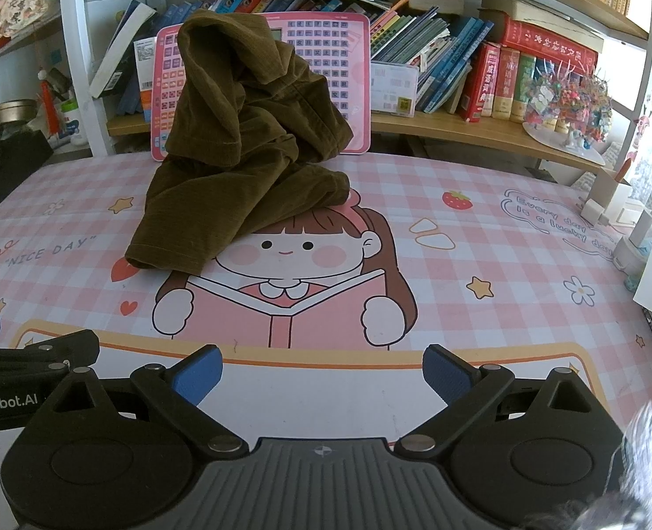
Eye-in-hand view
Query: In this picture, how far from the camera is the spot at pixel (80,177)? Answer in centimetres. Format: JSON
Result: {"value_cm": 40.5}
Query: How far from the camera would you say the spot at pixel (99,228) is? Answer in centimetres. Format: JSON
Result: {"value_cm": 31.0}
Query: How far back from the lens is the spot at pixel (221,27)? Answer in centimetres. Format: JSON
Result: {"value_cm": 16.2}
Query: does the camera sit more than 7 cm from the spot at pixel (261,493)
Format: JSON
Result: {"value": false}
Query: i need the depth for the spot at pixel (111,38)
Answer in centimetres. Format: JSON
Result: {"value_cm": 41.3}
